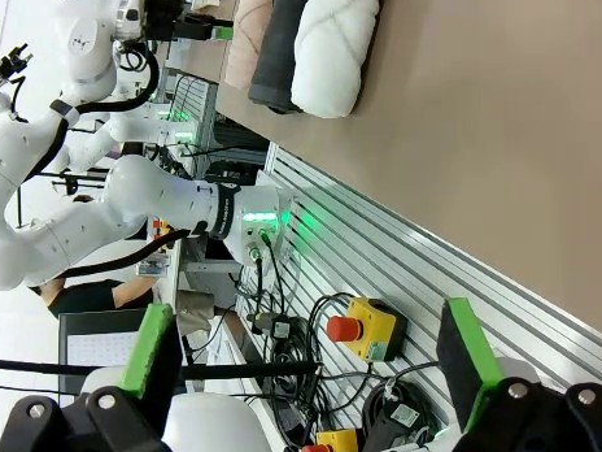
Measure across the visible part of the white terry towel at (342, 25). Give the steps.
Real span: about 8.5 cm
Endpoints: (301, 15), (371, 33)
Span in pixels = sqrt((371 - 301)^2 + (33 - 15)^2) = 72 px
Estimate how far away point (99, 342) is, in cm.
120.5
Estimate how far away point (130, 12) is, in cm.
74.6
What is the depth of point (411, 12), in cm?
47.6
